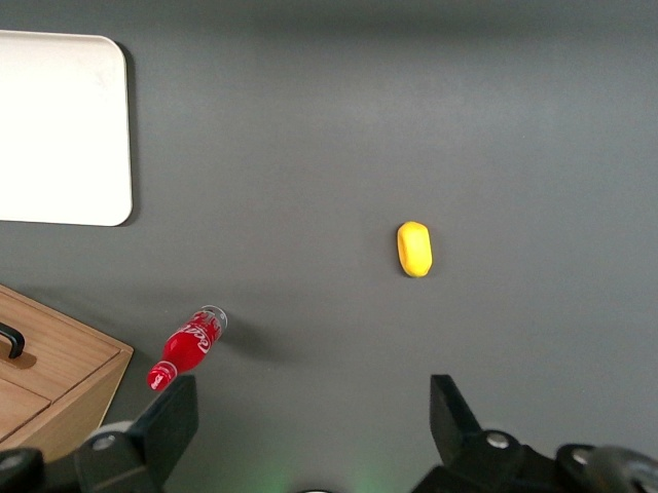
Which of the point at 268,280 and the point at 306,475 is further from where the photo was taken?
the point at 306,475

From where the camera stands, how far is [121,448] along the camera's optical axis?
94 mm

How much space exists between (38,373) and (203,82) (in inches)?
17.50

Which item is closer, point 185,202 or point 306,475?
point 185,202

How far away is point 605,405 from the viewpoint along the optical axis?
65.1cm

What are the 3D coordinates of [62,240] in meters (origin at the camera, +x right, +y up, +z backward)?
(-0.422, 0.009, -0.609)

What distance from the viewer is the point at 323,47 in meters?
0.550

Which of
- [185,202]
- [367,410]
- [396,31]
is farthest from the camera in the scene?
[367,410]

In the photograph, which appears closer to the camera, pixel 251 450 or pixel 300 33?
pixel 300 33

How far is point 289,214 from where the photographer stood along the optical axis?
59.6 cm

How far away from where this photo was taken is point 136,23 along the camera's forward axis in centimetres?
54.7

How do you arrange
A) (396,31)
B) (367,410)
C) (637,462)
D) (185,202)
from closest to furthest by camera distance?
(637,462) < (396,31) < (185,202) < (367,410)

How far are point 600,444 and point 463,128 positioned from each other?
58.0 cm

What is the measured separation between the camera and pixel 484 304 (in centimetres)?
61.9

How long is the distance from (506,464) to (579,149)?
0.613 meters

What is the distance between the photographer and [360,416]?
66.0 centimetres

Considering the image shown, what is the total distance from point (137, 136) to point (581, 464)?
2.083 feet

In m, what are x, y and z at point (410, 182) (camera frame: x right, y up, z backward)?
(0.113, 0.095, -0.585)

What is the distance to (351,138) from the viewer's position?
0.574 m

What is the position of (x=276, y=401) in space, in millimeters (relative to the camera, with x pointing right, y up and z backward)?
(-96, -257, -657)

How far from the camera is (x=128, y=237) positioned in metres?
0.607

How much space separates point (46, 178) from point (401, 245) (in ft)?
1.768

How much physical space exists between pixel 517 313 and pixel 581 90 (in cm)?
34.0
